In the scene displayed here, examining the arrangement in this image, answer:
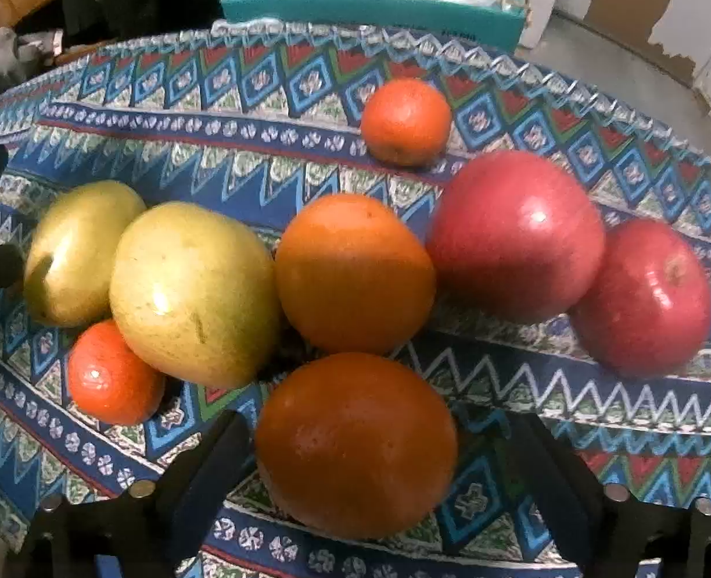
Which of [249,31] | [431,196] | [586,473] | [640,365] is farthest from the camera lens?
[249,31]

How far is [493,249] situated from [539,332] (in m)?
0.067

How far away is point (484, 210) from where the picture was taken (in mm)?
113

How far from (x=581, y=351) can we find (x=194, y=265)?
171 millimetres

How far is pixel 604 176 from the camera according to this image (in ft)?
0.588

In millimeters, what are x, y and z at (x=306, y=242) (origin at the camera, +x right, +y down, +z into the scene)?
(-16, -16, 119)

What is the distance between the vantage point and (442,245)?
0.425ft

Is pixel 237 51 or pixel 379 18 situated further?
pixel 379 18

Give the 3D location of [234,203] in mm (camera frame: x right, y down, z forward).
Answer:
(-67, -48, 189)

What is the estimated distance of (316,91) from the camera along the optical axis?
203mm

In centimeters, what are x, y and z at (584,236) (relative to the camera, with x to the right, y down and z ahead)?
(7.7, -1.9, 10.3)

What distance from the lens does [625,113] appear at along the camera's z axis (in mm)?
180

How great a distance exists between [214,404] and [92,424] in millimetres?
77

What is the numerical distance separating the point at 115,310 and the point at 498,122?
0.730ft

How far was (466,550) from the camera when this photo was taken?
11.9cm

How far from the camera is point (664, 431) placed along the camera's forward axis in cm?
12.2

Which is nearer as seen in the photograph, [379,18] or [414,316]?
[414,316]

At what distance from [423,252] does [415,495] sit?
0.079 meters

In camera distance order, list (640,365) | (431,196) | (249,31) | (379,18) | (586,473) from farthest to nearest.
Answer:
1. (379,18)
2. (249,31)
3. (431,196)
4. (640,365)
5. (586,473)

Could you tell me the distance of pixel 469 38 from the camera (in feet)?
1.044

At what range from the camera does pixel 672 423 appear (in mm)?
121

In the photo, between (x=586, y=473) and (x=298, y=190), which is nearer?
(x=586, y=473)
